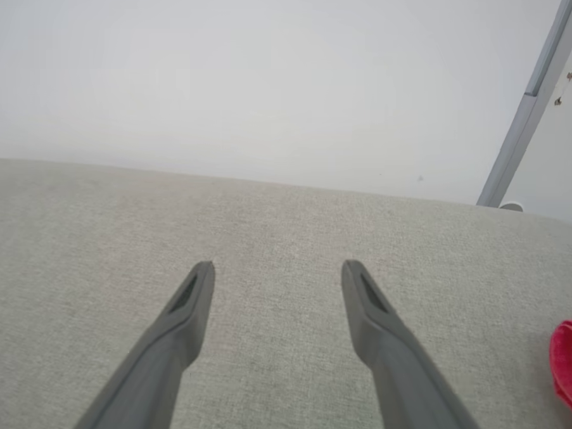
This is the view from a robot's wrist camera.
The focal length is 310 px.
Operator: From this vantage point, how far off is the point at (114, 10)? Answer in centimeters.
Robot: It's about 44.9 cm away.
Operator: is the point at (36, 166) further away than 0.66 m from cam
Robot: no
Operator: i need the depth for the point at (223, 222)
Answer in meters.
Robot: The depth is 0.314 m.
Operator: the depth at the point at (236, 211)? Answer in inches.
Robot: Close to 13.0 in.
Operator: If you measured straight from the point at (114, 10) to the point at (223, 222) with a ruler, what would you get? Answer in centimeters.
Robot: Around 39.5 cm.
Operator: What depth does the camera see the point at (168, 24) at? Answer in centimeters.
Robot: Its depth is about 45.5 cm.
